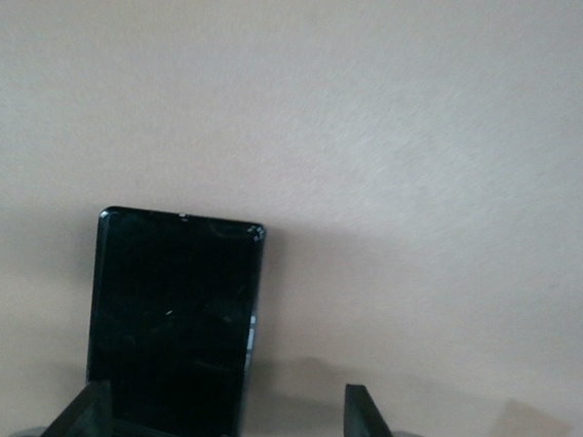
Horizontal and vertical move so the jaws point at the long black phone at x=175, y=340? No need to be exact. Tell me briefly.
Move the gripper 0.02 meters to the left and 0.02 meters up.
